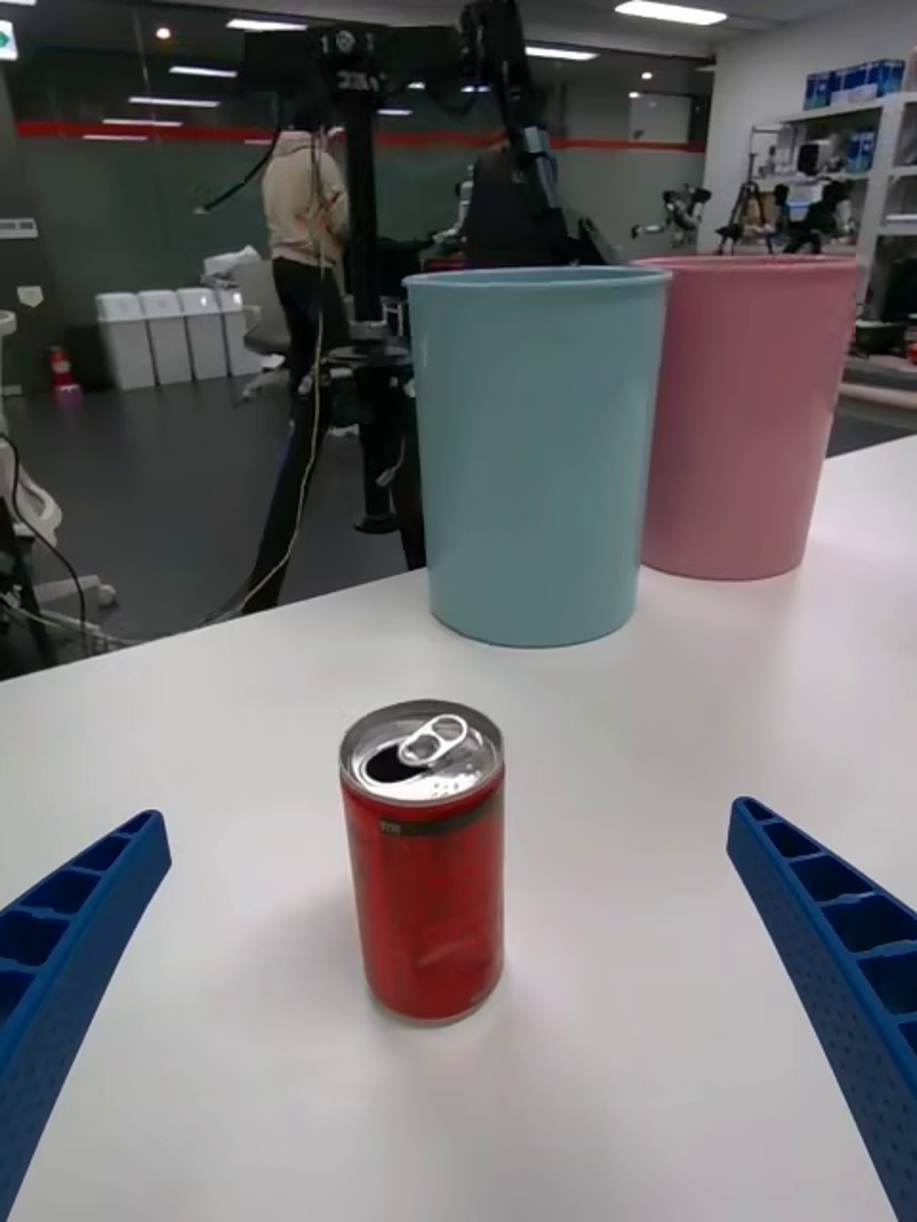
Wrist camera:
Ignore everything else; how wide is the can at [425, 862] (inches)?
1.9 in
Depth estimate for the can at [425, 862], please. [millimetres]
224 mm
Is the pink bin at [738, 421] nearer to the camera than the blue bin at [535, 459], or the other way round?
the blue bin
